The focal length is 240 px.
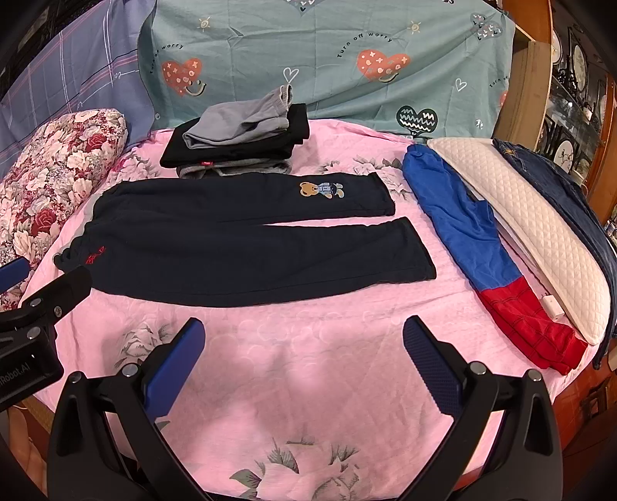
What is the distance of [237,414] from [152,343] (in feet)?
0.431

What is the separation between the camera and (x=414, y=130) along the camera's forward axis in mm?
622

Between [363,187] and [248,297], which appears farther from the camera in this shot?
[363,187]

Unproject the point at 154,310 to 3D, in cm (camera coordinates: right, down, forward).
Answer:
(-19.8, 7.5, 25.8)

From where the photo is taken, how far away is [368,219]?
406 mm

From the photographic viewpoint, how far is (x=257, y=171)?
459mm

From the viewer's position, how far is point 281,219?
0.388 m

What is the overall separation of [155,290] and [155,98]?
0.711m

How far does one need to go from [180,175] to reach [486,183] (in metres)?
0.692

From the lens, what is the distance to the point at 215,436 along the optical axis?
0.502 feet

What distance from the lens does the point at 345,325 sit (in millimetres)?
262

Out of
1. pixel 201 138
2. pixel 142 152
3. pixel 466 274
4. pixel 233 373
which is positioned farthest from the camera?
pixel 142 152

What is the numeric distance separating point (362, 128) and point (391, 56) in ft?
0.831

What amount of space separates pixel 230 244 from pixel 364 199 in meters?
0.248

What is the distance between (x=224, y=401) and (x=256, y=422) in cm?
3.6

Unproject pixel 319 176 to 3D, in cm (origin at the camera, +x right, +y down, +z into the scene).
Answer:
(2.8, -15.5, 46.7)

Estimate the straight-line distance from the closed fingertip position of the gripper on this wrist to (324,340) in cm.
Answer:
13.3

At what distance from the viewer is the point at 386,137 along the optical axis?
2.010ft

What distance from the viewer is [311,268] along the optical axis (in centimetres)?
31.1

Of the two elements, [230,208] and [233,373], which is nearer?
[233,373]

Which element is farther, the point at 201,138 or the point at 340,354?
the point at 201,138

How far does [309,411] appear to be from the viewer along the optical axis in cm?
18.2

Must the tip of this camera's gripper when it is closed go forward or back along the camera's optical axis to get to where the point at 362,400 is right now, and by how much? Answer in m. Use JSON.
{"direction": "forward", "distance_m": 0.061}

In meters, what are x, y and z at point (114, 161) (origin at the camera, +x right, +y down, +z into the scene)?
(-0.592, -0.282, 0.514)

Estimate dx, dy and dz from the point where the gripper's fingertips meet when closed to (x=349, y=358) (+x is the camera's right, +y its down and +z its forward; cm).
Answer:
(4.5, 7.5, 9.9)

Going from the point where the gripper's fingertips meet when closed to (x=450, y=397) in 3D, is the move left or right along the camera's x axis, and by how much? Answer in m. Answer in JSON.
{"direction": "right", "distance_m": 0.049}

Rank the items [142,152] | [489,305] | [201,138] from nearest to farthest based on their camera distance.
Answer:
[489,305]
[201,138]
[142,152]
